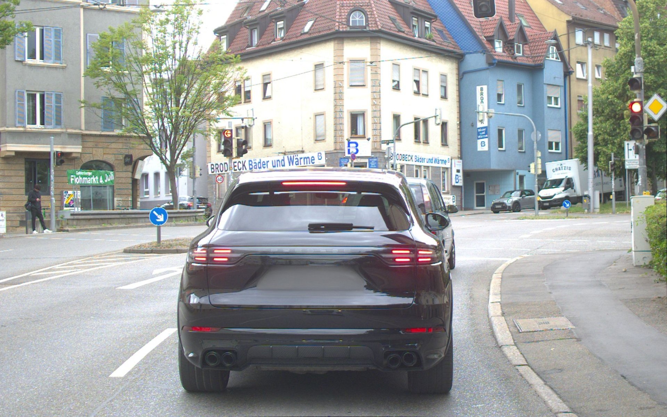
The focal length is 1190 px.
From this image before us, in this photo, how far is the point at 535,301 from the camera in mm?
14127

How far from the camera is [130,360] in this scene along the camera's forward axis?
10384 millimetres

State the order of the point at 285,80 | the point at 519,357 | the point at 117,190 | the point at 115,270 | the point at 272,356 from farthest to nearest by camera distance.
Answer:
the point at 285,80 > the point at 117,190 > the point at 115,270 > the point at 519,357 > the point at 272,356

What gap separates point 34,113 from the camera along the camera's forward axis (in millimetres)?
58389

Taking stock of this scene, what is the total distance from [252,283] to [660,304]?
6935mm

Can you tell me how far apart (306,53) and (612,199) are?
848 inches

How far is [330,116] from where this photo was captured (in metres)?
75.7

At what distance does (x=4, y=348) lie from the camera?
11.2 meters

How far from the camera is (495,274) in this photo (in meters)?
19.6

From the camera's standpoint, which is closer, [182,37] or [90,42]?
[182,37]

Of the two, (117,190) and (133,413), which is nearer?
(133,413)

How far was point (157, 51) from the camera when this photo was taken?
63459 millimetres

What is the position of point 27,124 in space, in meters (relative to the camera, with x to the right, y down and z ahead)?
(-14.82, -3.85, 58.19)

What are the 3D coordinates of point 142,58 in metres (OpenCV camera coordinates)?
(-9.09, -7.00, 57.45)

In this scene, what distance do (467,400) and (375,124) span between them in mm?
65877

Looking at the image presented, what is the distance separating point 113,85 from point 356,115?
17563 millimetres

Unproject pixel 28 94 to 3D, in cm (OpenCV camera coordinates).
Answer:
(-1481, -534, 5822)

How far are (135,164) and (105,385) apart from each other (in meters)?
54.1

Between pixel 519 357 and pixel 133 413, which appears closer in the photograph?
pixel 133 413

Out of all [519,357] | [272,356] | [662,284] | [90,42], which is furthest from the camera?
[90,42]

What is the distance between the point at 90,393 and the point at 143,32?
49.4 metres

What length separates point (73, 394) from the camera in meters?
8.77

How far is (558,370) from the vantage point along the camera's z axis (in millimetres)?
9931
